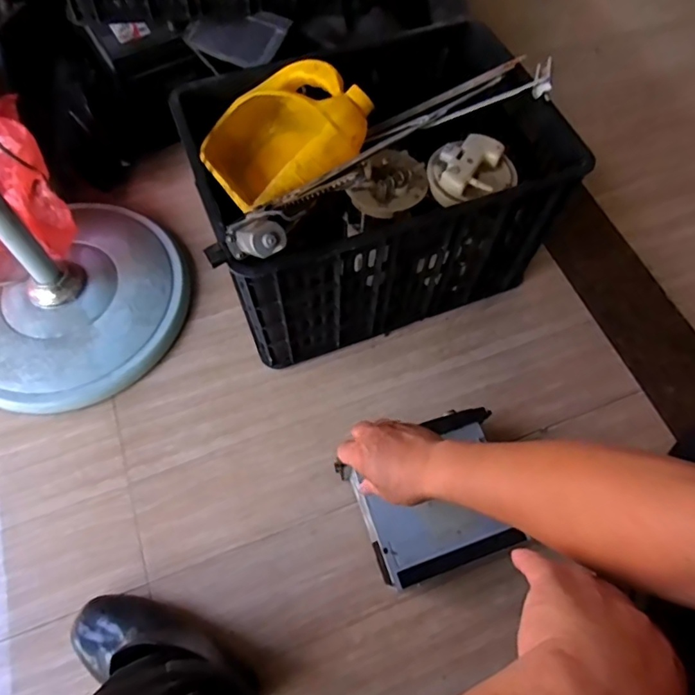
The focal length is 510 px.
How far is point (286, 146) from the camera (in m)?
0.673
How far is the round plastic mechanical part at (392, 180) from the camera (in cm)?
71.3
